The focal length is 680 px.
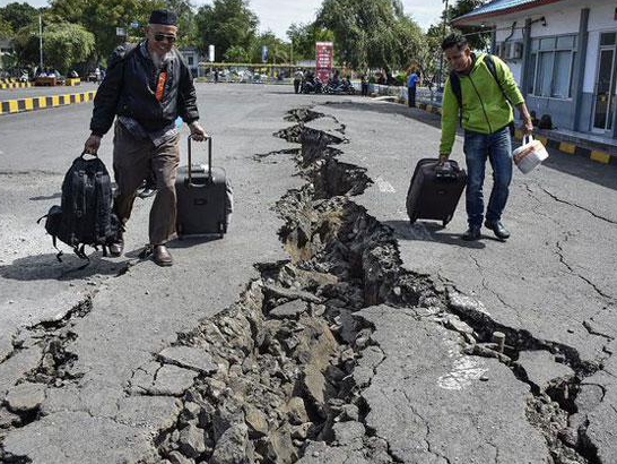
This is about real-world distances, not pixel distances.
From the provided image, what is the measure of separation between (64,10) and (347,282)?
70.6 m

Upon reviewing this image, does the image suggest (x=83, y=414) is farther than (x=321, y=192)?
No

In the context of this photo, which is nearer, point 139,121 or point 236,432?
point 236,432

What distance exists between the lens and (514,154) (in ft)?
19.4

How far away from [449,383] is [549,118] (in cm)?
1633

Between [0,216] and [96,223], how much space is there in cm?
237

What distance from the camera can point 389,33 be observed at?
40.4 m

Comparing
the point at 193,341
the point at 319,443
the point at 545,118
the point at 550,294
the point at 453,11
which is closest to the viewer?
the point at 319,443

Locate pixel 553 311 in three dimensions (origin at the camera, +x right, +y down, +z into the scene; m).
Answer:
(1.58, 0.52, 4.39)

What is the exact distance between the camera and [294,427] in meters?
3.41

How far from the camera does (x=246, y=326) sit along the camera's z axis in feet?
14.0

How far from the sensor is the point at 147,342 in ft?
12.1

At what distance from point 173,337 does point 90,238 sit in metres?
1.39

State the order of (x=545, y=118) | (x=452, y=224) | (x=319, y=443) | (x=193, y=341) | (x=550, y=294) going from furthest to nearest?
(x=545, y=118), (x=452, y=224), (x=550, y=294), (x=193, y=341), (x=319, y=443)

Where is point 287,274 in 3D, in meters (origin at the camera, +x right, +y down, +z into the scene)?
(-0.17, 0.33, 5.37)

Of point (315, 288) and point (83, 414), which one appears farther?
point (315, 288)

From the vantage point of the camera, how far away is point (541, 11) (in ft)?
65.1

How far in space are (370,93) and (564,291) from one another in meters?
34.8

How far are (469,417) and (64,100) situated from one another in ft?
83.8

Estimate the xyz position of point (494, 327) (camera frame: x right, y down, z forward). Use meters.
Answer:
(1.14, 0.58, 4.15)

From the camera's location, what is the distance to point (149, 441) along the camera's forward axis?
2770mm

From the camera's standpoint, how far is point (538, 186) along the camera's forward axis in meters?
9.30

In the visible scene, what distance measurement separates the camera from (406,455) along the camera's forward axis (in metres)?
2.78
